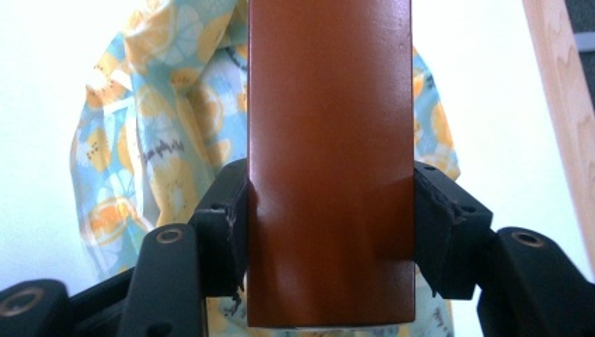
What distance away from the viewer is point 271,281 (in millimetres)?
87

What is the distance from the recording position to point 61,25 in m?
0.225

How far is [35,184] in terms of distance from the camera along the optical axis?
21.2 cm

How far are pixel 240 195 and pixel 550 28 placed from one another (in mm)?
414

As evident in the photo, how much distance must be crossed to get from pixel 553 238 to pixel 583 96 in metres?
0.164

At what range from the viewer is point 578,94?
329mm

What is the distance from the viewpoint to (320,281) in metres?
0.087

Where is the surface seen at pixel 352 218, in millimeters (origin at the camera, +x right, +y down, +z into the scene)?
(16, 14, 88)

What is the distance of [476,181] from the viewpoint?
28.1 cm

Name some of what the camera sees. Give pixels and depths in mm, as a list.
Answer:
- box (330,162): 89 mm
- bag (153,153): 158 mm

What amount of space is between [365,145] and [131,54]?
0.456ft

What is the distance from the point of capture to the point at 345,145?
8.9cm

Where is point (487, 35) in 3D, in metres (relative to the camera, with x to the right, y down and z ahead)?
(0.186, -0.129, 0.293)

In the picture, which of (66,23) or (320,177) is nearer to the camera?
(320,177)

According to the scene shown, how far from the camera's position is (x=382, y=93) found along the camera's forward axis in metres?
0.090

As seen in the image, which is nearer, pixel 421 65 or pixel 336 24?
pixel 336 24

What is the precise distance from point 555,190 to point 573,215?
0.101 ft
